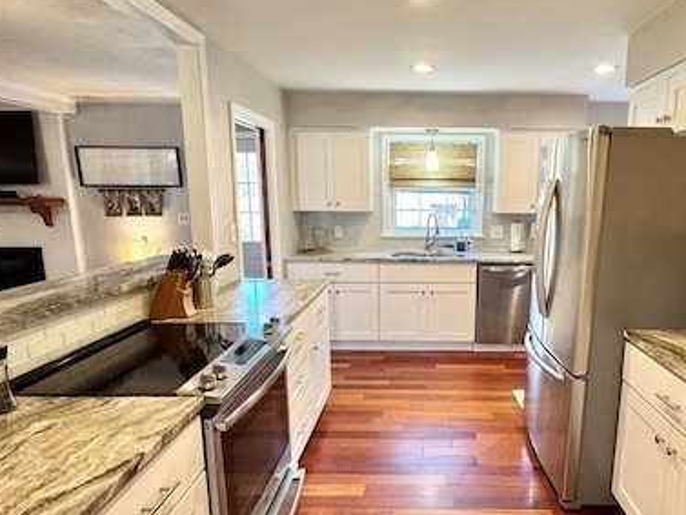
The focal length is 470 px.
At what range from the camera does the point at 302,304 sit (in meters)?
2.55

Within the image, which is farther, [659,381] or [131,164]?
[131,164]

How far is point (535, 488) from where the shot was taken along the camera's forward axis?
2.18 m

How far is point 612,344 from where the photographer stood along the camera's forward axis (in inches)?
73.0

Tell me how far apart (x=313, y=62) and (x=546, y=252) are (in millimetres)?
2224

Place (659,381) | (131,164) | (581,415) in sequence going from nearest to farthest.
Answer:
(659,381) → (581,415) → (131,164)

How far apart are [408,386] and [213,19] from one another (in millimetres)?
2686

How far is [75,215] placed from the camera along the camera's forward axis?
5748 millimetres

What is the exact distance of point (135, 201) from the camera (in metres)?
5.71

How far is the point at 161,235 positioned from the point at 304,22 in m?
3.69

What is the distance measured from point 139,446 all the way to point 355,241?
390cm

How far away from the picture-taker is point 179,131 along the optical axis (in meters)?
5.55

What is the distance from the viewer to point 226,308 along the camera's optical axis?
8.22 ft

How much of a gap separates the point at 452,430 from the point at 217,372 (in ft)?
6.08

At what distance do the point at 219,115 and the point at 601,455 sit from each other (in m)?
2.88

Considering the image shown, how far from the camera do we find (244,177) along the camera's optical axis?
5.24 metres

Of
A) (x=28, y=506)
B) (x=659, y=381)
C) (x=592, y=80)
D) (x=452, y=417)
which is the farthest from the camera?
(x=592, y=80)

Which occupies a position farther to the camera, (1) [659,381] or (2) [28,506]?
(1) [659,381]

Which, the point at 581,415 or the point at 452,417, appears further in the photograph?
the point at 452,417

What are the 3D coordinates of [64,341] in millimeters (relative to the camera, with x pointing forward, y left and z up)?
(1850, 958, -308)

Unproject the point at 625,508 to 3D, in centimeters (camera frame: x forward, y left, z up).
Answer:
(179, -123, -110)

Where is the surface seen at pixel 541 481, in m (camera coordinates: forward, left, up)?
(2.24, -1.04, -1.18)

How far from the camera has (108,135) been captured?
5.69m
